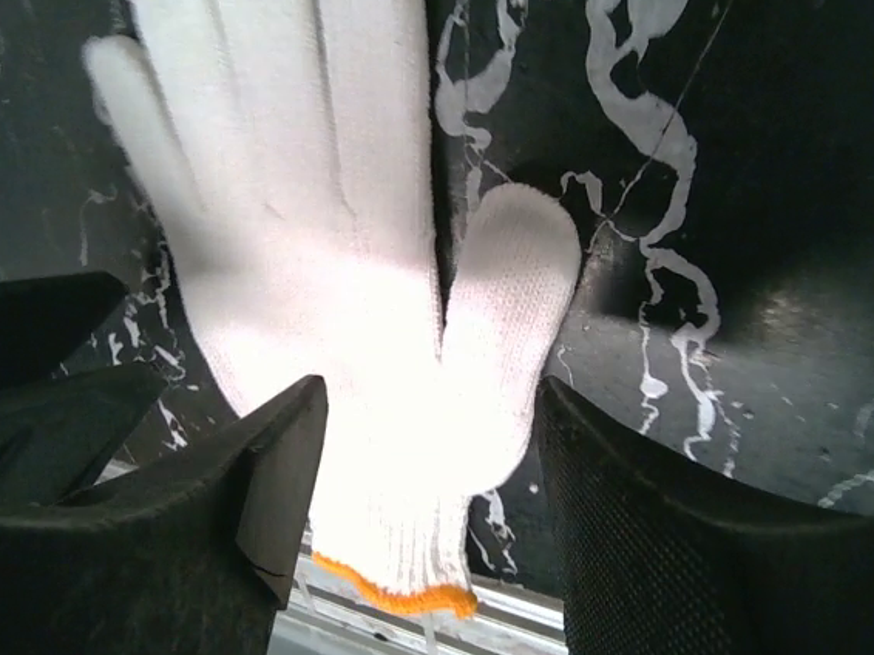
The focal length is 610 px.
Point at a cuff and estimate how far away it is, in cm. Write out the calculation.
Position in the image: (394, 544)
Opposite edges: (393, 490), (393, 612)
Span in the image = 612 − 490 = 122 px
Real span ≈ 4.7 cm
Distance = focal length × real span ÷ span in the image = 610 × 4.7 ÷ 122 = 23.5 cm
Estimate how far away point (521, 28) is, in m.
0.141
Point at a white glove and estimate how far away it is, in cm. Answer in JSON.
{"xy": [274, 133], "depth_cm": 17.6}
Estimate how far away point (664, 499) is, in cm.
7.4
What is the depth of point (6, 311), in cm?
21.5
